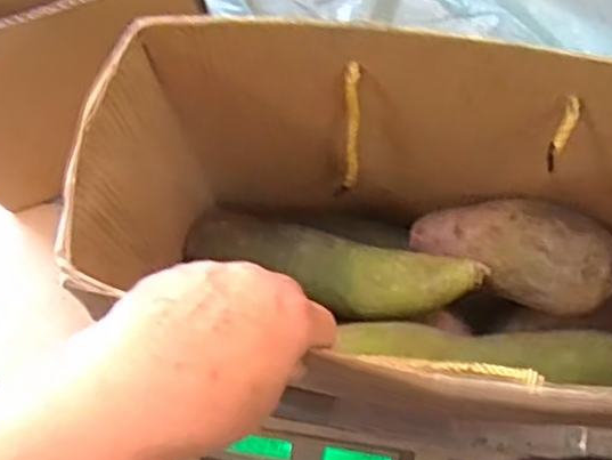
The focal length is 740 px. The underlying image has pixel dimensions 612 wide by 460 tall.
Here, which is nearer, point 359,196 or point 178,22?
point 178,22

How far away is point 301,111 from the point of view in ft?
1.527

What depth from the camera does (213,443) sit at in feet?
0.845

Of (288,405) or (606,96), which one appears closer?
(606,96)

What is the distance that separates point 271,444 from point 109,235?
0.941 feet

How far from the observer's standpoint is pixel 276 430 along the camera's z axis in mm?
612

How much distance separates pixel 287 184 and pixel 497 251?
182mm

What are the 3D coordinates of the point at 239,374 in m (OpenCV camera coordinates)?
(-0.023, 0.051, 0.262)

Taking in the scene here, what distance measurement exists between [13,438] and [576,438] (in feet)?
1.518

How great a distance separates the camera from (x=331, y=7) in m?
0.841

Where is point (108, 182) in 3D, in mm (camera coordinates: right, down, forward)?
(-105, -25, 403)

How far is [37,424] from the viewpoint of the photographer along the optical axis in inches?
8.89

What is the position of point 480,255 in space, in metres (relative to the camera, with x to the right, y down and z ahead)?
(0.119, 0.017, 0.499)

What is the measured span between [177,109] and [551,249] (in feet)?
0.845

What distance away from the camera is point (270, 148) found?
53.2cm

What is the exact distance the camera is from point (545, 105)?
1.365ft

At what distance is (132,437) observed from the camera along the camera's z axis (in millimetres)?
234

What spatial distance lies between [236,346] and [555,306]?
0.291 m

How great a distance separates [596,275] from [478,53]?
176 mm

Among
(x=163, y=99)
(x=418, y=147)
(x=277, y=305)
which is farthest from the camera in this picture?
(x=418, y=147)

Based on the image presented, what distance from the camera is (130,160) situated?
42.7cm

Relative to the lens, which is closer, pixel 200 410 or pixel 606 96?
pixel 200 410

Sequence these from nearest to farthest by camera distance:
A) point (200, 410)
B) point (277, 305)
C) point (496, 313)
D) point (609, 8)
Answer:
point (200, 410) → point (277, 305) → point (496, 313) → point (609, 8)
